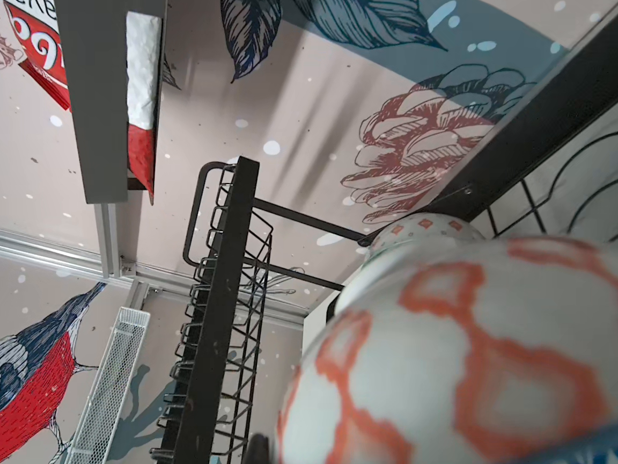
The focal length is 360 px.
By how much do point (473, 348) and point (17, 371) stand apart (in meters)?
0.78

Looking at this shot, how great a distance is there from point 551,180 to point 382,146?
0.705 ft

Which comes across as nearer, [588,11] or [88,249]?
[588,11]

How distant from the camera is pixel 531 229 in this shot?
0.973 ft

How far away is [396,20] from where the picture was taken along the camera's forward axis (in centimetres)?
36.3

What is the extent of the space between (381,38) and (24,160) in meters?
0.53

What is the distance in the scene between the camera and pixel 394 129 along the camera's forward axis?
457 millimetres

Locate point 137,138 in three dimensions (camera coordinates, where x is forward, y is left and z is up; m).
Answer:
(0.274, 0.135, 0.068)

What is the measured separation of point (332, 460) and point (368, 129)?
43.4cm

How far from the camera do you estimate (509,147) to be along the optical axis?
0.975 ft

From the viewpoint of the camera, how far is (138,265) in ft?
2.36

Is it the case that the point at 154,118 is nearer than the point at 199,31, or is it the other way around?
the point at 154,118

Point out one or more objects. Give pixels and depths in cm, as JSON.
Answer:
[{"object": "bowl", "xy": [493, 374], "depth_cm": 5.2}, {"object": "rack", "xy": [593, 111], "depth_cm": 27.0}]

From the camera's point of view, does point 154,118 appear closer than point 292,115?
Yes

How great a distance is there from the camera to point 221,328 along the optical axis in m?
0.21

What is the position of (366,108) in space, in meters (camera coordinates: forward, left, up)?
(0.438, -0.066, 0.135)

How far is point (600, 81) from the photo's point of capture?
0.25 meters

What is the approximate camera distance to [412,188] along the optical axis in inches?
20.58
